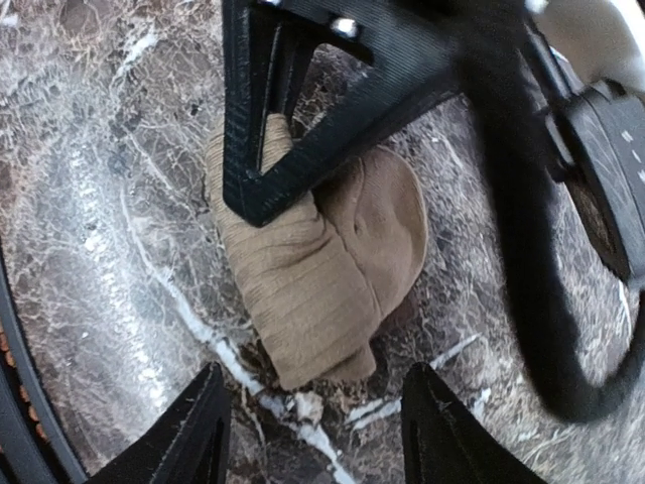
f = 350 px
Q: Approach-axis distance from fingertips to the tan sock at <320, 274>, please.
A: Around 3.1 cm.
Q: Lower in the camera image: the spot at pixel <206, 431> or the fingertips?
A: The spot at pixel <206, 431>.
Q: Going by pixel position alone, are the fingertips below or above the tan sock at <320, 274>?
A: Below.
